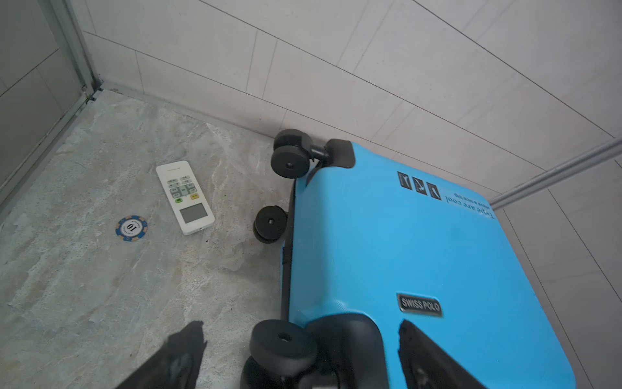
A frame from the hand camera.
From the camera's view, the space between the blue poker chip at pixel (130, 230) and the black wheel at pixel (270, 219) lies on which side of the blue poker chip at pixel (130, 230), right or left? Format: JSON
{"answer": "right"}
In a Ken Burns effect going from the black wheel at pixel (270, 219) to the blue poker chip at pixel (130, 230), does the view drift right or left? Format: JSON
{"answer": "left"}
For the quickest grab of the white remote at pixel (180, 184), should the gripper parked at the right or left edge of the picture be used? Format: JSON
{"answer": "left"}
